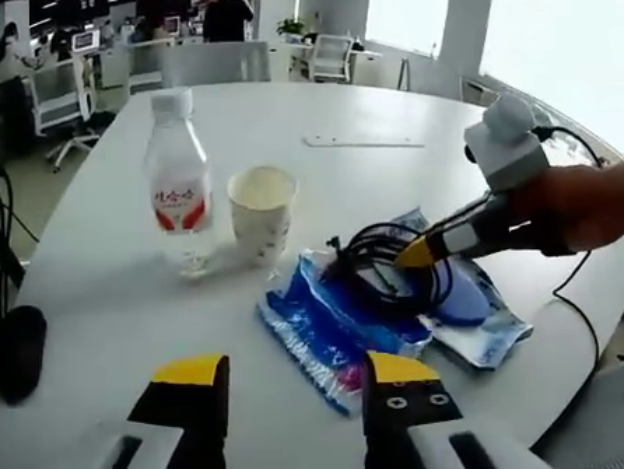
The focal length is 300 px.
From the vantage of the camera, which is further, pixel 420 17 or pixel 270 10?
pixel 270 10

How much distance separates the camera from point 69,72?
143.1 centimetres

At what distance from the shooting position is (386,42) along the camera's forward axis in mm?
3549

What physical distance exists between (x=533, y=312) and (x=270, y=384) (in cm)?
31.9

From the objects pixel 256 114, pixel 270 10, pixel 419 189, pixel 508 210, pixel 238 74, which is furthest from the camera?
pixel 270 10

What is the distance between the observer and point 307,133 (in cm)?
60.0

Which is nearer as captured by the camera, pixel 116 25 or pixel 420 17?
pixel 116 25

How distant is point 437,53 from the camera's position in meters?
2.740

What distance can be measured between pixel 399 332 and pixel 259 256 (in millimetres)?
151

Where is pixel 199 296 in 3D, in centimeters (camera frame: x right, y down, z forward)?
(-10.6, 5.9, 26.1)

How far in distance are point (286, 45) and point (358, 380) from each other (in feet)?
11.202

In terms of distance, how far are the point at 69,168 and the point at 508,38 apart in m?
4.186

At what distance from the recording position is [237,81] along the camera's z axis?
3.248 ft

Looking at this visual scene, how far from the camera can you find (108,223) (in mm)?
317

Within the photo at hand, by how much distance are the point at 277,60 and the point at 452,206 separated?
119.07 inches

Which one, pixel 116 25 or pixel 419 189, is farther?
pixel 116 25

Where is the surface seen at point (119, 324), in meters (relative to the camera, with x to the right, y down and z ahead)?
(-0.173, 0.083, 0.219)

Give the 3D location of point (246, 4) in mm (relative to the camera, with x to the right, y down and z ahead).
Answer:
(-563, -2091, 2052)

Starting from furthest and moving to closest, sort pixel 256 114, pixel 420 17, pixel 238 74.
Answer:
1. pixel 420 17
2. pixel 238 74
3. pixel 256 114

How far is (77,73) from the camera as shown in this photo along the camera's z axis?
1494mm

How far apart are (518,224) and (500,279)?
0.149 m

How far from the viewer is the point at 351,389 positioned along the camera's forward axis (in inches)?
8.17

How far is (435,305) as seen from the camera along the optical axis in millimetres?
268
